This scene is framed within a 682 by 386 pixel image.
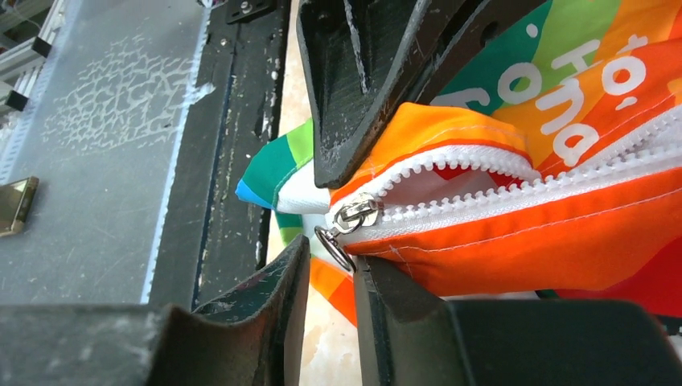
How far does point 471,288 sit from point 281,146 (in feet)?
0.302

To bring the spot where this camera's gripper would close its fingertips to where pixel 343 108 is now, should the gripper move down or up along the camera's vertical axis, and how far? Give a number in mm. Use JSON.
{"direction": "up", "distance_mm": 51}

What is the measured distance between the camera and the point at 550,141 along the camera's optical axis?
0.626 feet

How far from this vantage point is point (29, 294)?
15.41 inches

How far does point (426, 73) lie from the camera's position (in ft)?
0.384

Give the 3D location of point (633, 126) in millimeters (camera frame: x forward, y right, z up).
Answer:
(173, 147, 35)

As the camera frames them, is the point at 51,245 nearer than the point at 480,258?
No

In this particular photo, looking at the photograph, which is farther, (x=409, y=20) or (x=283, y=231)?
(x=283, y=231)

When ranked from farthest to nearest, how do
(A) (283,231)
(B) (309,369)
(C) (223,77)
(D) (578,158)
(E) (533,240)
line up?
(C) (223,77), (A) (283,231), (B) (309,369), (D) (578,158), (E) (533,240)

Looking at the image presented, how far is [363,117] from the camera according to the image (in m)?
0.114

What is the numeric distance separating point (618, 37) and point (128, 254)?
0.430 meters

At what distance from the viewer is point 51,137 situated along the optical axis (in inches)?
19.91

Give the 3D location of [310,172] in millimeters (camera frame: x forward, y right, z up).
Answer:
(137, -12, 9)

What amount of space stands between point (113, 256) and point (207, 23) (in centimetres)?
30.7

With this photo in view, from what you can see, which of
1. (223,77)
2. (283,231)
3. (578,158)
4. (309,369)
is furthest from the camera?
(223,77)

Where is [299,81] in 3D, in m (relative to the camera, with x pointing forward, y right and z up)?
(0.347, -0.042, 0.114)

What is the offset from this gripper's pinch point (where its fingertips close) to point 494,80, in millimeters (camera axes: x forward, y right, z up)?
(55, 94, 88)

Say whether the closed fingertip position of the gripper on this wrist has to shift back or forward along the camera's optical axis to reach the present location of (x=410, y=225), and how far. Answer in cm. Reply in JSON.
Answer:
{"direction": "back", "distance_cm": 4.6}

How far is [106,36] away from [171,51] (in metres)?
0.194

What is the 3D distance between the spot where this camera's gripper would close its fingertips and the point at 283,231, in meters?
0.129

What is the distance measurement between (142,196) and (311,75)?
0.319 meters

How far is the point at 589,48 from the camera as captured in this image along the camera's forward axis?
19.7 centimetres

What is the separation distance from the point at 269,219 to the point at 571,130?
22.7 cm

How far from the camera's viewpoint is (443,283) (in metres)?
0.111

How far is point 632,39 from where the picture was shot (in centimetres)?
19.5

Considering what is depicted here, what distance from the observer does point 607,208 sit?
0.091 meters
